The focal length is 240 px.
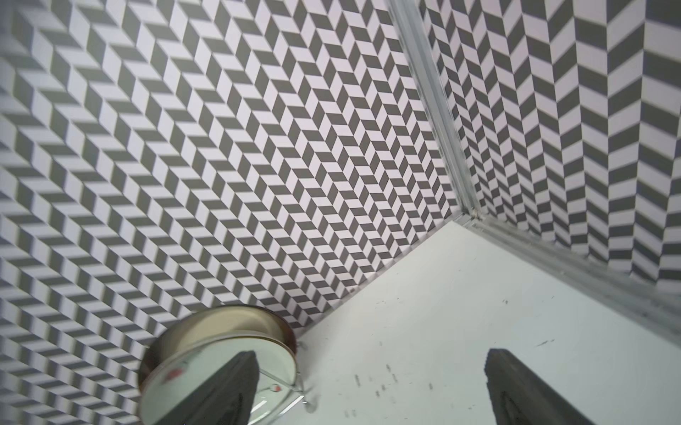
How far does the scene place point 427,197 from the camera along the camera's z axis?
1.690 ft

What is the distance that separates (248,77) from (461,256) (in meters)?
0.44

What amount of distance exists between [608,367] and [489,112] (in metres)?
0.32

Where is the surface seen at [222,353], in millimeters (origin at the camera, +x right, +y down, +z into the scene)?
(-159, 160, 299)

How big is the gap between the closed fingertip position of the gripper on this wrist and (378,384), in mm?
294

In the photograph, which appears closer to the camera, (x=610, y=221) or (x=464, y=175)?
(x=610, y=221)

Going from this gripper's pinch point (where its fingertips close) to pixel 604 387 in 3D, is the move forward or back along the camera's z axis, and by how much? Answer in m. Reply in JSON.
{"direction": "forward", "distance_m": 0.129}

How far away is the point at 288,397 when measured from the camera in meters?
0.38

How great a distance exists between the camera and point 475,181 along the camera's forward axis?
18.98 inches

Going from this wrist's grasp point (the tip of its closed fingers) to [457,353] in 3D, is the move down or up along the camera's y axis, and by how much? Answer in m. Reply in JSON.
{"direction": "down", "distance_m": 0.115}

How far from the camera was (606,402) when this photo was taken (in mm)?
214

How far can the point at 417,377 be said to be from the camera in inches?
12.40

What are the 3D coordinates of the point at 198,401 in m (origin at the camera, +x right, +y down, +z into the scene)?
(-0.042, 0.048, 0.066)

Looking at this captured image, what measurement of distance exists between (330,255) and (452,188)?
11.69 inches

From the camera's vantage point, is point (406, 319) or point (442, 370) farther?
point (406, 319)

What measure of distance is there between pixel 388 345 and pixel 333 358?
0.339 ft

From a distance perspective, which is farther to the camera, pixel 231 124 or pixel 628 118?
pixel 231 124

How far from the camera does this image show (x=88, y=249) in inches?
14.12

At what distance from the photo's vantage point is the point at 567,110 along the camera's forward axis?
26.1cm

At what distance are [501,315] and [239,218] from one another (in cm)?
42.2

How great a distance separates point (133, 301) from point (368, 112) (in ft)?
1.66

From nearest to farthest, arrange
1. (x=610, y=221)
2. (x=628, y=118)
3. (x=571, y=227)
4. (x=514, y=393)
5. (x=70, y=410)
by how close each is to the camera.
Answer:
1. (x=514, y=393)
2. (x=628, y=118)
3. (x=610, y=221)
4. (x=571, y=227)
5. (x=70, y=410)

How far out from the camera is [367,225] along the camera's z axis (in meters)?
0.49

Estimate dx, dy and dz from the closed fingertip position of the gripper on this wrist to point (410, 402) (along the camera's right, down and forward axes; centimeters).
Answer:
(7.2, 16.4, 20.2)

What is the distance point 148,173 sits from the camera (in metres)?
0.35

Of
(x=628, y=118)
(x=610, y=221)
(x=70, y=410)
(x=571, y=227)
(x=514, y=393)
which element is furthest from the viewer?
(x=70, y=410)

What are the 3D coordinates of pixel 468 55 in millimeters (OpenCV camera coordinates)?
(166, -212, 331)
